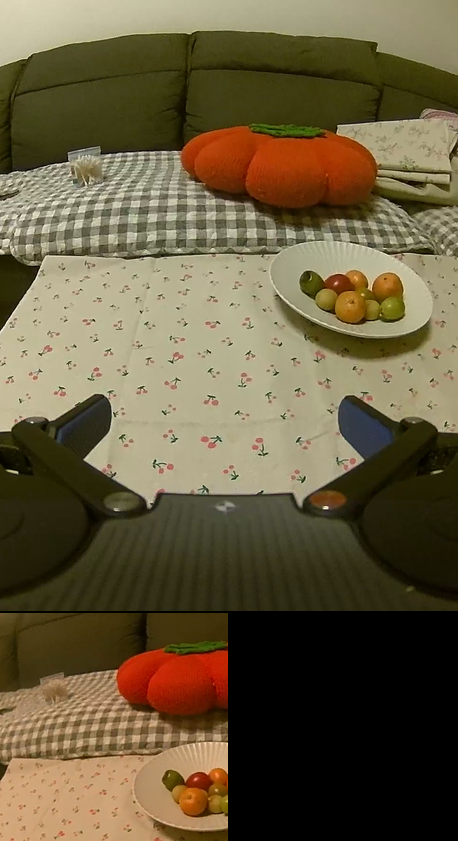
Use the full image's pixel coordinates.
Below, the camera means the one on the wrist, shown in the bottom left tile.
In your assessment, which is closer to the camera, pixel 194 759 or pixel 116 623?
pixel 194 759

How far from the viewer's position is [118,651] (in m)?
1.07

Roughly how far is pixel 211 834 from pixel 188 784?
0.297ft

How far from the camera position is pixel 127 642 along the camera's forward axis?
1.06 meters

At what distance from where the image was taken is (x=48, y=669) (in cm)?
118.6

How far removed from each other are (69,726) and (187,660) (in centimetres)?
28.0

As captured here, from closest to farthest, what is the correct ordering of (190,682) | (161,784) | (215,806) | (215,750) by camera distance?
1. (215,806)
2. (161,784)
3. (215,750)
4. (190,682)

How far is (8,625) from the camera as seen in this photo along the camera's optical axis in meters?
1.28

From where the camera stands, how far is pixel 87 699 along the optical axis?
741mm

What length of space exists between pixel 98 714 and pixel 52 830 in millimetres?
287

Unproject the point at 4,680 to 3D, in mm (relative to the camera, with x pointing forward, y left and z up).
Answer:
(1262, 498, 229)

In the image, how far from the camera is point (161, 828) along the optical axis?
367 mm

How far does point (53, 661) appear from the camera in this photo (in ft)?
3.84

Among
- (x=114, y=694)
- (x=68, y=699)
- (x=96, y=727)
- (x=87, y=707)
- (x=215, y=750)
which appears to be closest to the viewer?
(x=215, y=750)

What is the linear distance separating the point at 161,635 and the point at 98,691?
14.58 inches

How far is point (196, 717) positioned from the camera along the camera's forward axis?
1.818 ft

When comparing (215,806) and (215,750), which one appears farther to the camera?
(215,750)

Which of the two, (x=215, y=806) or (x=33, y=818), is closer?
(x=215, y=806)

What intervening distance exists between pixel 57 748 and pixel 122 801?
0.780 ft

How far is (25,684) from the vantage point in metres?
1.25

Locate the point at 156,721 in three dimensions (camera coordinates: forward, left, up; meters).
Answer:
(0.572, -0.082, 0.012)

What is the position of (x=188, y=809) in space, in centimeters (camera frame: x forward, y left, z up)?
(34.9, -9.4, -10.4)

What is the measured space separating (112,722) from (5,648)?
0.90m
